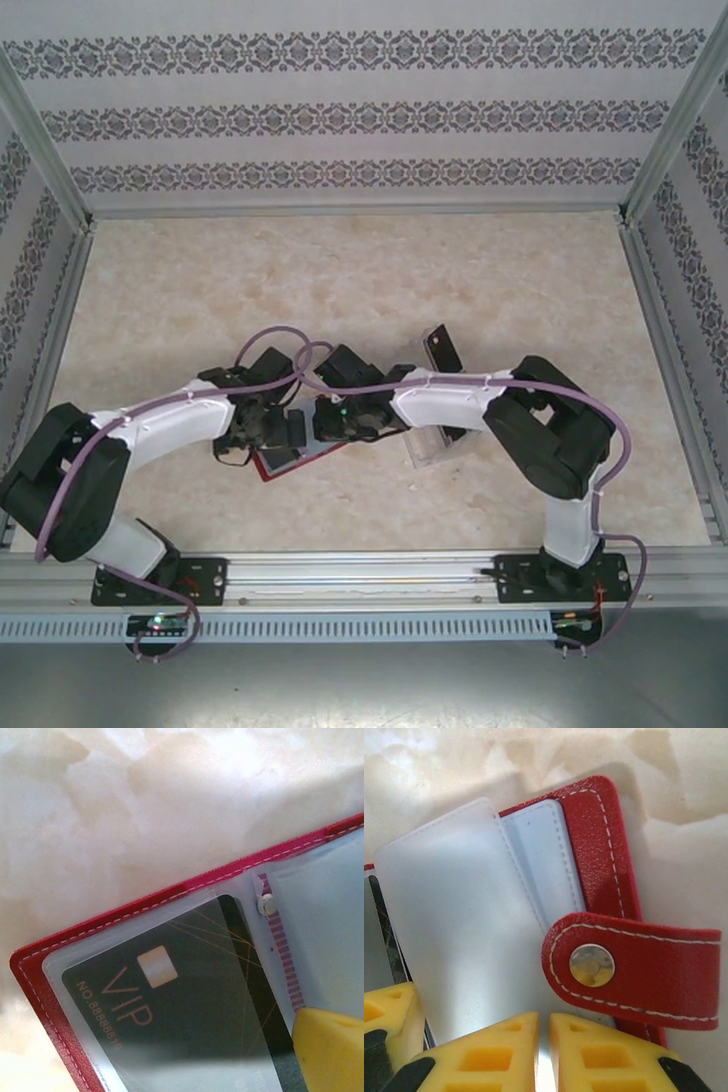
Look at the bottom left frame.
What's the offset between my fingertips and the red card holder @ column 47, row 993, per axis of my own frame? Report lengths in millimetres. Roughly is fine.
left: 31; up: 8; forward: 4
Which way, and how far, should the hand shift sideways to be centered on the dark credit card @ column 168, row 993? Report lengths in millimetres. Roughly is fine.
right: 7
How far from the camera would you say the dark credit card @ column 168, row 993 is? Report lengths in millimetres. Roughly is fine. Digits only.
89
